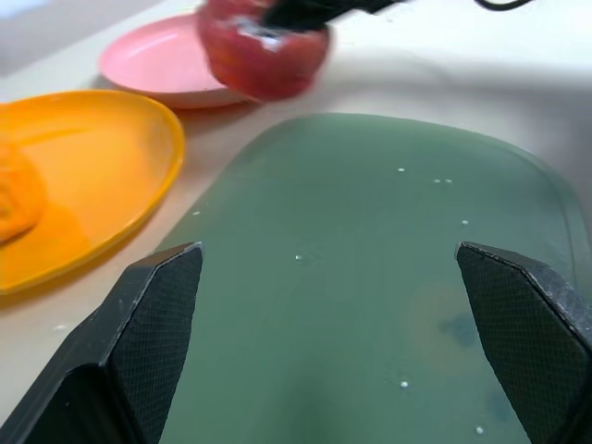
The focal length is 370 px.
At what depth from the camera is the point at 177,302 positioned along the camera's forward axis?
82mm

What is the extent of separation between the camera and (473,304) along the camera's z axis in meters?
0.093

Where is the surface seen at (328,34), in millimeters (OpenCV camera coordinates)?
(18, -101, 194)

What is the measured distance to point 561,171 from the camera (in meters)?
0.225

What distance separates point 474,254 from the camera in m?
0.091

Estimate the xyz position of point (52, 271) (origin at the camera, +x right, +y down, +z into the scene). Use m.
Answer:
(-0.118, 0.023, 0.175)

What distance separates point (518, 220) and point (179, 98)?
0.248 metres

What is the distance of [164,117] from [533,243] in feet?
0.820

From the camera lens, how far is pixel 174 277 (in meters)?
0.081

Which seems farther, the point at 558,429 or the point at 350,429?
the point at 350,429

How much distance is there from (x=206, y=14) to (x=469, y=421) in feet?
0.734

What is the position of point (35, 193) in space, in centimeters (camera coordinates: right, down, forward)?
(-15.4, -1.8, 21.3)

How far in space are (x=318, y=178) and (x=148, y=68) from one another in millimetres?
239

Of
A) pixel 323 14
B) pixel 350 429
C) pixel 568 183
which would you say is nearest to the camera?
pixel 350 429

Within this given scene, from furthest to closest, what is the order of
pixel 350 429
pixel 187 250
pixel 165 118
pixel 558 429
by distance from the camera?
pixel 165 118 > pixel 350 429 > pixel 187 250 > pixel 558 429

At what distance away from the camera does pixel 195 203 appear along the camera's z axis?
22.3 centimetres

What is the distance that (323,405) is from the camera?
136 mm

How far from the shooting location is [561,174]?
22.2 cm

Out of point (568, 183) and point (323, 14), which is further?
point (568, 183)

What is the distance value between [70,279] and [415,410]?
0.580 ft

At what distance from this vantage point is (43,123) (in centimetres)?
28.9

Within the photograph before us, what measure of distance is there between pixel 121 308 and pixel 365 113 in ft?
0.856
